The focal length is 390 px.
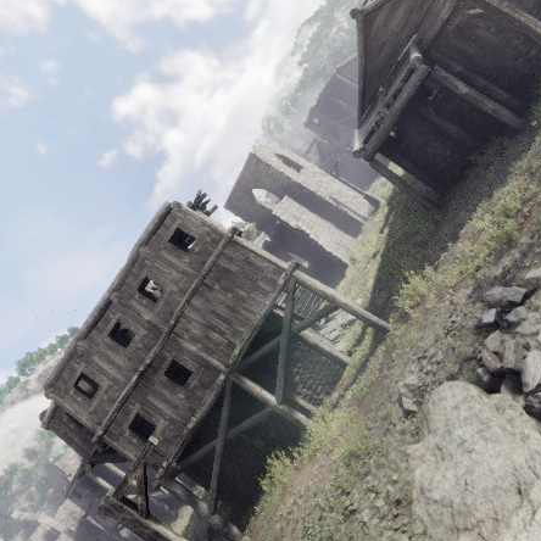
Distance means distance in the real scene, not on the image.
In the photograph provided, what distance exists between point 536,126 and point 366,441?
11880 mm

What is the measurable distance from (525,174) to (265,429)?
46.4 feet

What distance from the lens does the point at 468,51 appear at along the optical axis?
49.3 feet

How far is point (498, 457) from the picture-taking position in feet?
22.9

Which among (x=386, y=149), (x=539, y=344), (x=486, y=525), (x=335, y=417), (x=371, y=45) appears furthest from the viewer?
(x=386, y=149)

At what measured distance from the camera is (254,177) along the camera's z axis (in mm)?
33262

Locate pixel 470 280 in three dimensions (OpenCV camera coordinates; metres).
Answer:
(5.91, 0.24, 11.57)

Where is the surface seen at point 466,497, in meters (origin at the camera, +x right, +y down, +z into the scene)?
(3.40, 3.89, 7.21)

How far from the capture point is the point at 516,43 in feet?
46.7

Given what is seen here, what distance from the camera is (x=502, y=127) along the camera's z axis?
1589 centimetres

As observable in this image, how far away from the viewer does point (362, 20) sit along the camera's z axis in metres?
15.5

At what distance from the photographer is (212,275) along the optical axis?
15851 mm

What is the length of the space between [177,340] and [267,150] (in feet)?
76.4

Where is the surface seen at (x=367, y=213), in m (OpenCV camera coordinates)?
(8.57, -5.17, 34.15)

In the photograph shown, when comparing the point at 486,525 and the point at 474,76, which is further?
the point at 474,76

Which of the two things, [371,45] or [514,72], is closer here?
[514,72]

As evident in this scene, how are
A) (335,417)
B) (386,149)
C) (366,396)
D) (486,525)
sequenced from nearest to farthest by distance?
(486,525), (366,396), (335,417), (386,149)

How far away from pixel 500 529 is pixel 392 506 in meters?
2.99

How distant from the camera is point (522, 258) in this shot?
9.77 meters

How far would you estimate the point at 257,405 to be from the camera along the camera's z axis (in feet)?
58.6

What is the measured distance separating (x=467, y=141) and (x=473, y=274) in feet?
27.3

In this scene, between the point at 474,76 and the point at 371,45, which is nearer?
the point at 474,76

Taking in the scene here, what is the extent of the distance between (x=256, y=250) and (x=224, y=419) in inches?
261
